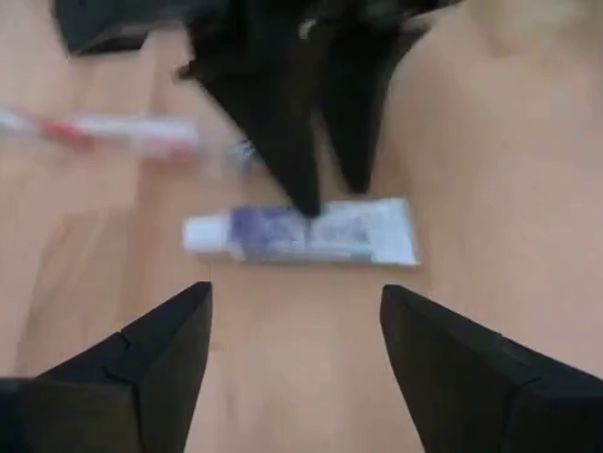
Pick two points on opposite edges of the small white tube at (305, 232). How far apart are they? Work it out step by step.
Actual size ≈ 10.6 cm
Opposite edges: (184, 232), (411, 232)
Size in pixels = 411 − 184 = 227 px
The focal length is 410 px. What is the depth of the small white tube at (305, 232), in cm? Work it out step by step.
Distance = focal length × actual size / size in pixels = 410 × 10.6 / 227 = 19.1 cm
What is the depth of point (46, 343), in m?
0.182
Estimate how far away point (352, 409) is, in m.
0.152
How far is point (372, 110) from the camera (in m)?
0.185
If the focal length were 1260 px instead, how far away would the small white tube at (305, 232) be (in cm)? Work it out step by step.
Distance = focal length × actual size / size in pixels = 1260 × 10.6 / 227 = 58.8 cm
